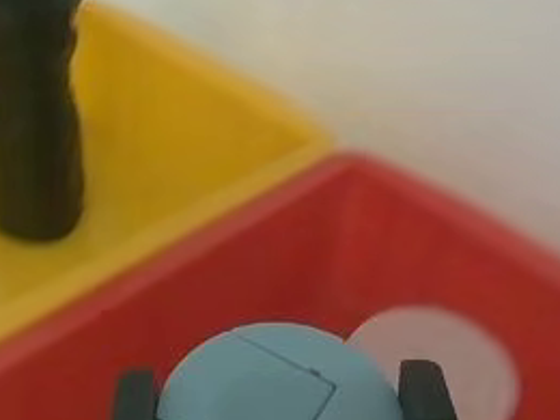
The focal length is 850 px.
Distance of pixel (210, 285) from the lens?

31.2 centimeters

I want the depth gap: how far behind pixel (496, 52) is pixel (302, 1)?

5.9 centimeters

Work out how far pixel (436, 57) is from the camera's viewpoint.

40.4 centimeters

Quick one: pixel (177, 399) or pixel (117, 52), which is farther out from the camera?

pixel (117, 52)

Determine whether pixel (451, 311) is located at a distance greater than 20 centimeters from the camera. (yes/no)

yes

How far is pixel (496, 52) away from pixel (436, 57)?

3.2 centimeters

